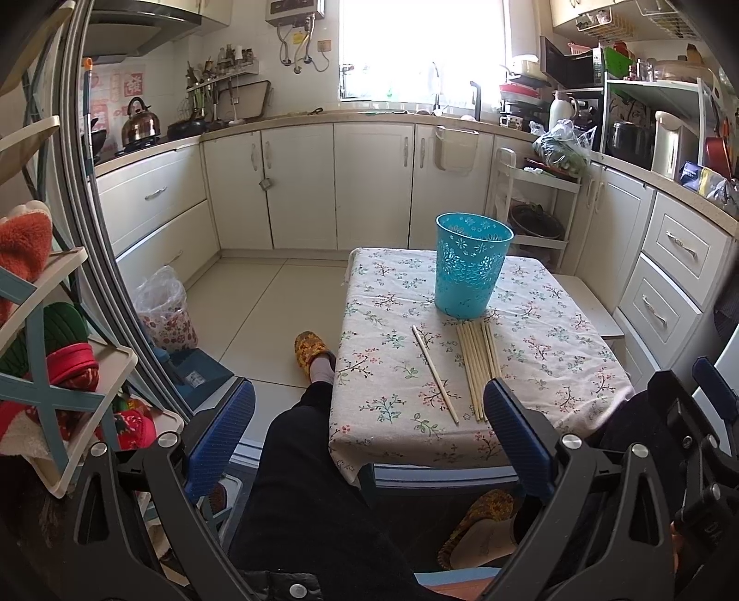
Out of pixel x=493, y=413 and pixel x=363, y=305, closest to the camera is pixel x=493, y=413.
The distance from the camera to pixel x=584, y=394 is 0.323m.
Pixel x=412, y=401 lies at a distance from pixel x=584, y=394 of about 0.276m.
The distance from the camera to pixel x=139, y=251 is 0.903m.
